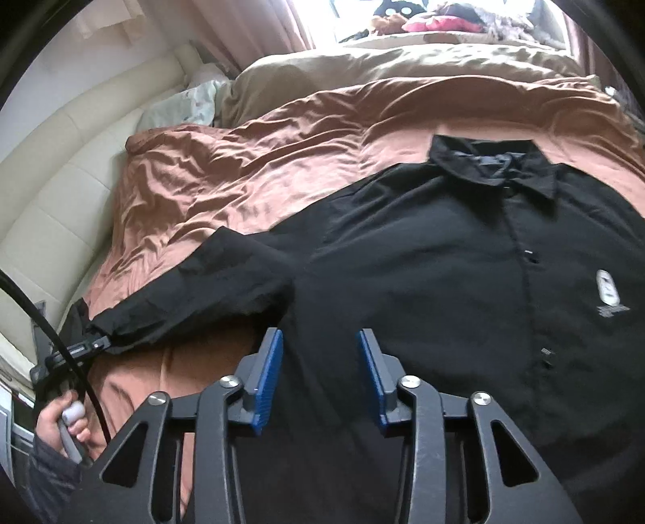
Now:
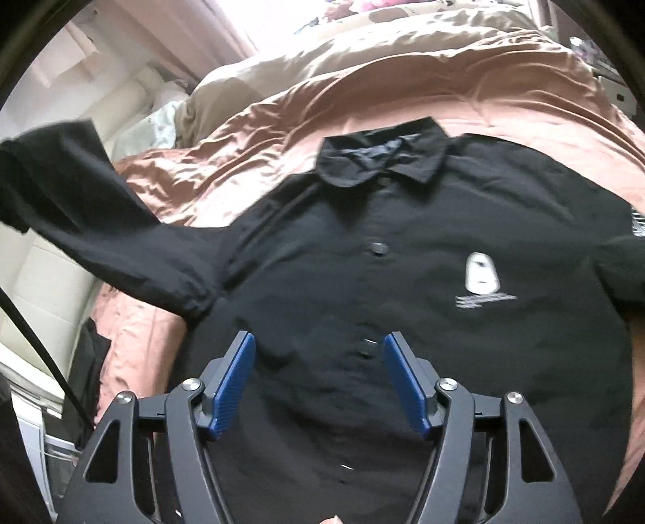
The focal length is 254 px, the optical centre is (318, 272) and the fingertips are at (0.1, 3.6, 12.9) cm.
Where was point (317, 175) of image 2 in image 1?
[440, 168]
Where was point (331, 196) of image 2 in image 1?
[459, 194]
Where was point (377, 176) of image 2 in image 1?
[503, 184]
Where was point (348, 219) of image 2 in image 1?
[486, 220]
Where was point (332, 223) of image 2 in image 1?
[473, 221]
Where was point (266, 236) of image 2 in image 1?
[376, 222]
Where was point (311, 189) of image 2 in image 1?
[436, 181]
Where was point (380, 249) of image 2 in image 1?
[534, 256]
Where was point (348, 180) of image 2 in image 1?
[478, 181]
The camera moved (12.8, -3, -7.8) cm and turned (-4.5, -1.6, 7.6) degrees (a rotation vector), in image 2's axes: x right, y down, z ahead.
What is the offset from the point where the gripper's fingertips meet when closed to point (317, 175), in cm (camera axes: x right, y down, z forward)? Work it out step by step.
Same point in image 1: (440, 168)
Lens distortion: too large to triangulate
Depth by eye ~ 32.1 cm
Right of the camera ~ -0.2 cm
Down from the camera ~ -12.8 cm
From the fingertips = (right, down, depth) - fingertips = (-0.2, -12.8, 32.1) - (0.1, 3.6, 12.9) = (-0.3, -16.4, 19.2) cm
If I closed now, would that point be between the fingertips? no
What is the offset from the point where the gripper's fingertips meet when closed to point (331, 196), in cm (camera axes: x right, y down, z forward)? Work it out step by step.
Same point in image 1: (459, 194)
Lens distortion: too large to triangulate
Depth by eye ~ 30.0 cm
Right of the camera ~ 1.5 cm
Down from the camera ~ -9.2 cm
From the fingertips = (right, down, depth) - fingertips = (1.5, -9.2, 30.0) - (0.1, 3.6, 12.9) = (1.4, -12.8, 17.1) cm
If I closed now, would that point be between the fingertips? no
